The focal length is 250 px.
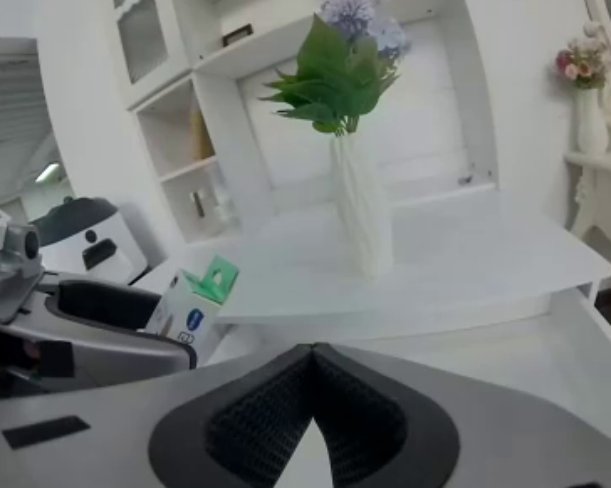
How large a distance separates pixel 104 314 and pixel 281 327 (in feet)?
1.049

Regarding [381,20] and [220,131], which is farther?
[220,131]

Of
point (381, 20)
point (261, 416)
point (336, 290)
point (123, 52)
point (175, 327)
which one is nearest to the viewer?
point (261, 416)

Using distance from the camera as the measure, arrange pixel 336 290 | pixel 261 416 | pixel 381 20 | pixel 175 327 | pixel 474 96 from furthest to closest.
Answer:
1. pixel 474 96
2. pixel 336 290
3. pixel 381 20
4. pixel 175 327
5. pixel 261 416

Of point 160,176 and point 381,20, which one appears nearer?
point 381,20

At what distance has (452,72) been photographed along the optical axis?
0.574 m

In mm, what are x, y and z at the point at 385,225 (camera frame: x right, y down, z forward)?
(109, -24, 338)

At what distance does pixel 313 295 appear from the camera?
1.248ft

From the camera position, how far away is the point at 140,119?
66.9 cm

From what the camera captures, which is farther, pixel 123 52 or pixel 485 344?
pixel 123 52

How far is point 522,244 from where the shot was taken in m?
0.313

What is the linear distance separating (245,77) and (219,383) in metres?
0.916

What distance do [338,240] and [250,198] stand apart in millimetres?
359

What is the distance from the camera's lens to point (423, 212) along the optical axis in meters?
0.534

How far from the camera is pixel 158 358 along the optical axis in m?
0.118

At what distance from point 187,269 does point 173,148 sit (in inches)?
17.70

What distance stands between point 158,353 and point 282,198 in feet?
2.655

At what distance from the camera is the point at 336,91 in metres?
0.247

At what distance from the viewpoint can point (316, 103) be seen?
0.254 meters

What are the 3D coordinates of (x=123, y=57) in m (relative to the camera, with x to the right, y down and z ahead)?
(-0.575, -0.554, 0.572)

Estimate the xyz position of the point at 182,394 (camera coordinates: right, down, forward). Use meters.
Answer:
(-0.038, 0.047, 0.069)

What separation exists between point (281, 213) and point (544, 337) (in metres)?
0.783

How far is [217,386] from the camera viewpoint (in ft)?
0.247
